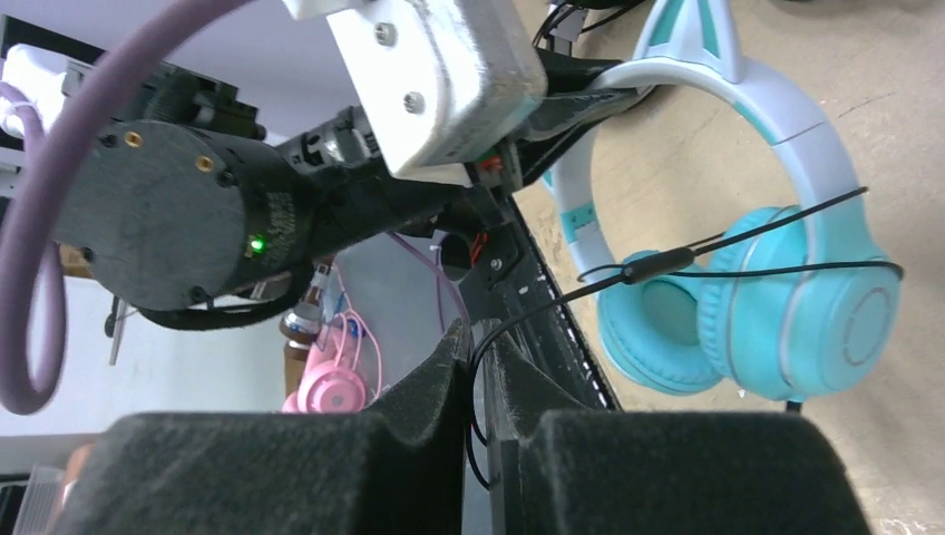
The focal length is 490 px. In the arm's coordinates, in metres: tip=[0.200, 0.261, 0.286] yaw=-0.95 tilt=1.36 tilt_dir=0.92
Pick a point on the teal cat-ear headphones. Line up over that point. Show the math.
Teal cat-ear headphones: at (786, 333)
Going straight down, the gripper lands at: (702, 358)
Error right in the image ~ 0.039 m
Error up in the image ~ 0.005 m
Image right, in the arm's axes = (cos(yaw), sin(yaw)) = (cos(-0.95), sin(-0.95)) = (0.582, -0.813)
Image up, in the arm's axes = (-sin(yaw), cos(yaw)) = (0.813, 0.582)
Move = error right * image right + error up * image up = 0.039 * (0.582, -0.813) + 0.005 * (0.813, 0.582) = (0.027, -0.029) m
Target = tip + move = (0.200, 0.261) + (0.027, -0.029) = (0.227, 0.232) m
Distance to move = sqrt(0.027**2 + (-0.029)**2) = 0.040 m
Lined up before the move (within 0.02 m)? 0.040 >= 0.02, so no
